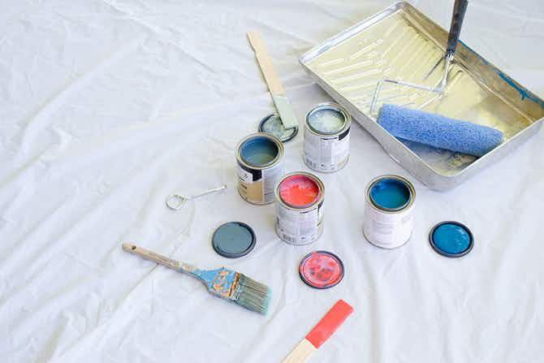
<question>gripper aperture needed for the paint stir stick @ (x=272, y=80) (metres)?</question>
<answer>0.03 m.</answer>
<question>If you measured the paintbrush with a tape, what would you get along its longest side (metres)?</question>
<answer>0.26 m.</answer>
<question>Grasp planning: width of the can lid @ (x=234, y=239) (metres)?</question>
<answer>0.08 m.</answer>
<question>Is the paint can @ (x=389, y=211) small enough across to fit a 0.1 m opening? Yes or no?</question>
<answer>Yes.</answer>
<question>Grasp planning: width of the paint roller (metres)?</question>
<answer>0.06 m.</answer>
<question>Work out how long the wooden brush handle @ (x=158, y=258) is. I need it in metres.</question>
<answer>0.13 m.</answer>
<question>Could you tell me how long the paint roller is in the real world (metres)?</question>
<answer>0.22 m.</answer>
